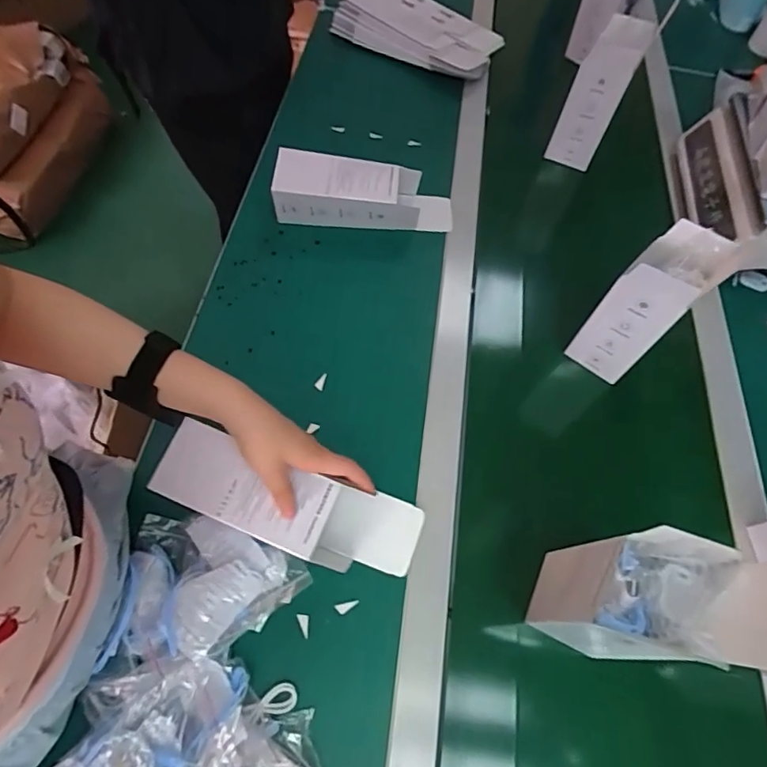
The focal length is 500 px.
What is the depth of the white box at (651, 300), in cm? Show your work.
Endpoints: (579, 365), (718, 234)
Physical size ≈ 21.7 cm
Size in pixels = √((718 - 579)² + (365 - 234)²) = 191 px
Depth = focal length × physical size / size in pixels = 500 × 21.7 / 191 = 56.8 cm
